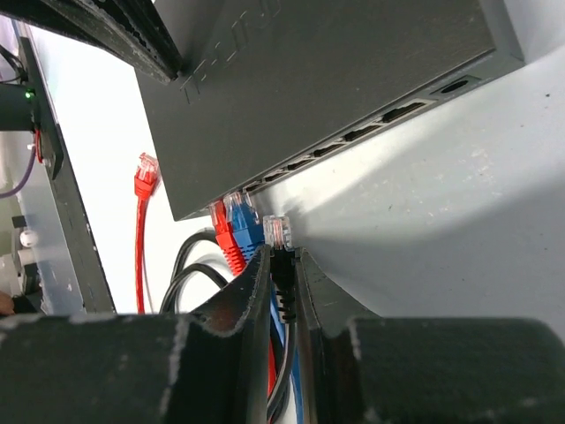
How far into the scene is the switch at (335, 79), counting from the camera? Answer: 10.1 centimetres
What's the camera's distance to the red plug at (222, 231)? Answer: 17.1 centimetres
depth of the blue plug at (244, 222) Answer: 16.1 centimetres
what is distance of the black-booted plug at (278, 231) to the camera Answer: 15.1 centimetres
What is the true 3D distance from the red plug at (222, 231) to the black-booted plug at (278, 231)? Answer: 3.5 centimetres
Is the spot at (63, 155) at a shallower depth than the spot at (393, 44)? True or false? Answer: false
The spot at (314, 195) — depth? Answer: 14.4 centimetres
